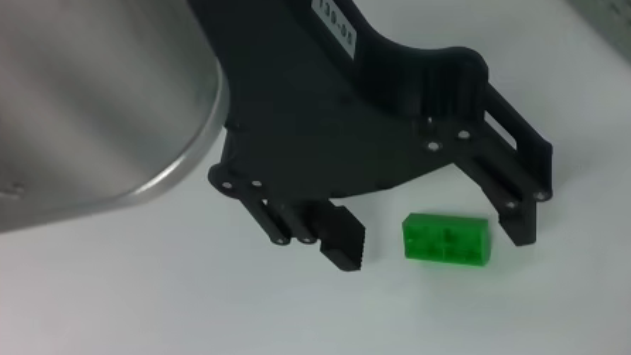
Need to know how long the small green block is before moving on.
About 3.4 cm.
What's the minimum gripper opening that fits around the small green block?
roughly 1.8 cm
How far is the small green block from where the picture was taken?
Estimated at 32.1 cm.
